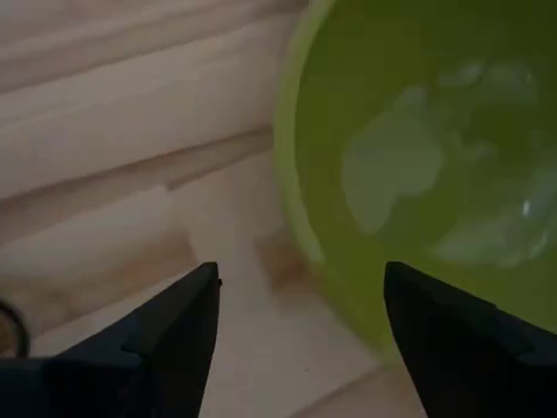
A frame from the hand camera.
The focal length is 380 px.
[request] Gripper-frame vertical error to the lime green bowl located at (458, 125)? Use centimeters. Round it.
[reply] Up: 3 cm.
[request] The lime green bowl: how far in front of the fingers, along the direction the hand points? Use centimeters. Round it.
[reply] 13 cm.
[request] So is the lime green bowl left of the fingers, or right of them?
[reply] Right.
